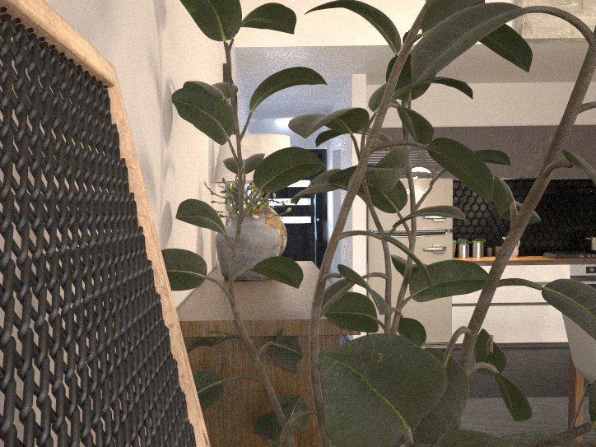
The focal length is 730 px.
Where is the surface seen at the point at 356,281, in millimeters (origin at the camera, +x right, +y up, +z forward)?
(90, -90, 1121)

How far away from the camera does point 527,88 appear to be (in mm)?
7940

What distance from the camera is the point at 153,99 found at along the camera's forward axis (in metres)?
1.63

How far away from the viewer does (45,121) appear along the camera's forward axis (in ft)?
1.86

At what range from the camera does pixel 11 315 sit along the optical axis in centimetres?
39

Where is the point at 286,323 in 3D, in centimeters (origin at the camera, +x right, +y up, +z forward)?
(-3, -23, 169)

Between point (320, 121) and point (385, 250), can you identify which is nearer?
point (320, 121)

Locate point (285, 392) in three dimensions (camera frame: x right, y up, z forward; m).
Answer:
(-0.03, -0.41, 1.74)

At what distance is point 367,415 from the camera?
57 cm

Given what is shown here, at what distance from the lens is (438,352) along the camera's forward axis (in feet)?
2.85

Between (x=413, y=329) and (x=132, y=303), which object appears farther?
(x=413, y=329)

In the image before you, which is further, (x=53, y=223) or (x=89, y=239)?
(x=89, y=239)

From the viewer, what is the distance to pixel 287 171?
1784 mm

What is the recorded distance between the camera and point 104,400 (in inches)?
20.8

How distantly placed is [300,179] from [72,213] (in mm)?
1256

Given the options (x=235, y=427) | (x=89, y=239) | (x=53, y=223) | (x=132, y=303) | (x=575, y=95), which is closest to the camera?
(x=53, y=223)

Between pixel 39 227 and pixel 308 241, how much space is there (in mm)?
10291

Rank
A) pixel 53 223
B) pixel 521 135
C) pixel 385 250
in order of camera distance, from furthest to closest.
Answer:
pixel 521 135
pixel 385 250
pixel 53 223

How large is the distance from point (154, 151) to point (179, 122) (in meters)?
0.51

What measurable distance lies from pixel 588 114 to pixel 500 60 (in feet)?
5.96

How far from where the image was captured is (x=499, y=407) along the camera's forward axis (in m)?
5.16

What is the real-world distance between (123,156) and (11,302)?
1.55ft

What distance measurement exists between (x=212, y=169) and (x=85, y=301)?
2.81m
